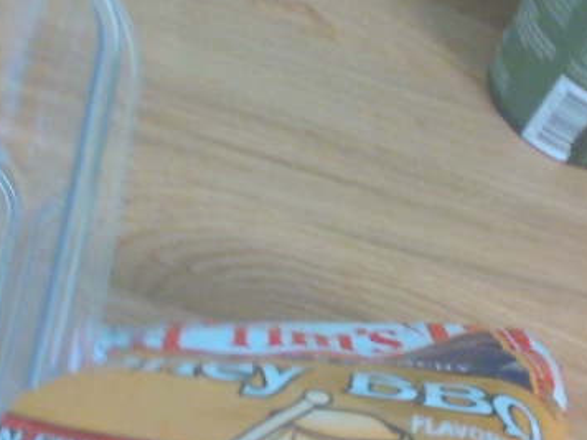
Q: What's the distance from my viewpoint to the container at (93,43)?
a. 355mm
b. 1093mm
c. 623mm
A: a
Q: In three-dimensional space, how far apart are the spot at (256,285) and the spot at (10,129)?
a. 94mm
b. 607mm
c. 175mm
d. 326mm
A: a
Q: 600mm — is the spot at (10,129) closer than that to the camera?
a. No
b. Yes
A: b
Q: need distance the spot at (396,86) to the container at (93,43)
a. 70mm
b. 122mm
A: b
Q: Compute the depth of the spot at (396,86) in camera coordinates.
a. 134mm
b. 232mm
c. 696mm
d. 402mm
A: d
Q: Is the spot at (256,285) less than 400mm out from the lens?
a. Yes
b. No
A: a
Q: Quick sanity check: the spot at (243,70) more than 200mm out from the camera?
a. Yes
b. No
A: a
